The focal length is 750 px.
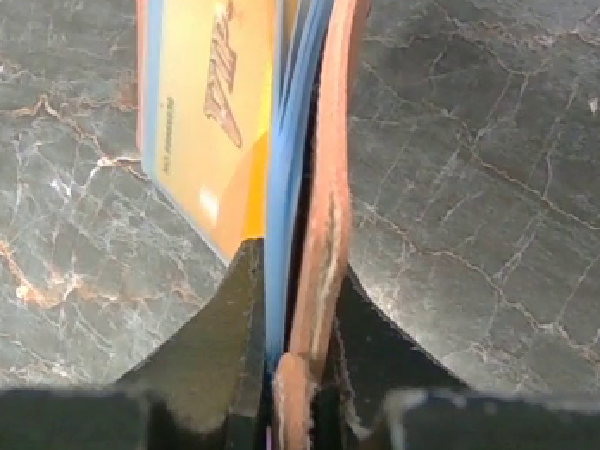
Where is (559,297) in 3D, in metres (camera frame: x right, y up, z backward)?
(0.076, -0.021, -0.219)

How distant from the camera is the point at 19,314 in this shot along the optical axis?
0.314m

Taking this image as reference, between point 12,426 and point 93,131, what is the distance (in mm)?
288

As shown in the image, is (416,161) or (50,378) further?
(50,378)

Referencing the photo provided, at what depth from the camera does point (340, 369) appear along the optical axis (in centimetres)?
8.7

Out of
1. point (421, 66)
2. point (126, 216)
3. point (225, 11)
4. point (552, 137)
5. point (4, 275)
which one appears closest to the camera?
point (225, 11)

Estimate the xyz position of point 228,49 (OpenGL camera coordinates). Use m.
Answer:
(-0.016, 0.039, -0.162)

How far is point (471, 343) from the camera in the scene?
22.9cm

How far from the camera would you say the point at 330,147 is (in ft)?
0.321

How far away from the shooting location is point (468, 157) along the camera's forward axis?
236 millimetres

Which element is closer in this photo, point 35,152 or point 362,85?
point 362,85

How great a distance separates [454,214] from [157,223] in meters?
0.116

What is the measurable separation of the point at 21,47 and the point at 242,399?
0.303 metres

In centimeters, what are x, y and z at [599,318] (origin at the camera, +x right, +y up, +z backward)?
(8.5, -2.6, -21.4)

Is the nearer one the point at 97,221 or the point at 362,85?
the point at 362,85

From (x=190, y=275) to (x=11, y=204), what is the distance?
0.102 m

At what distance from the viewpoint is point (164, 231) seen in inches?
11.26

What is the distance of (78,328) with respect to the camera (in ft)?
0.981

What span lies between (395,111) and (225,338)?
0.167m

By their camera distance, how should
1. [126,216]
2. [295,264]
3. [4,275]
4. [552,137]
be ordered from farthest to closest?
[4,275] → [126,216] → [552,137] → [295,264]

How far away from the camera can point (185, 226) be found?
282mm

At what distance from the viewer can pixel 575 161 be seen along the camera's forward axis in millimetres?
221

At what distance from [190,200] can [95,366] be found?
0.406 ft
